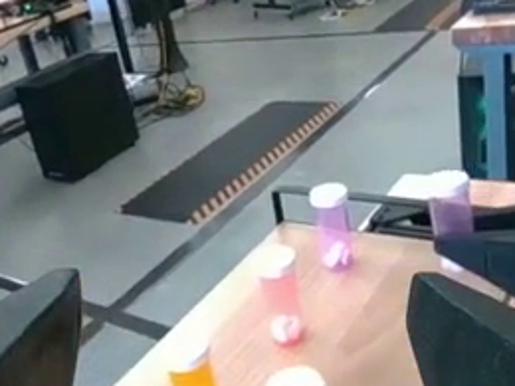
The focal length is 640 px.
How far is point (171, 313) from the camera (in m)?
2.206
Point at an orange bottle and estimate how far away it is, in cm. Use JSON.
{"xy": [296, 385], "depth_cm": 29.8}
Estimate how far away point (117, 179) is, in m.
3.418
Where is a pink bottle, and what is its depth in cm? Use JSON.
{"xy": [329, 194], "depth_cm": 46.6}
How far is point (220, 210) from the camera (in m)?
2.827
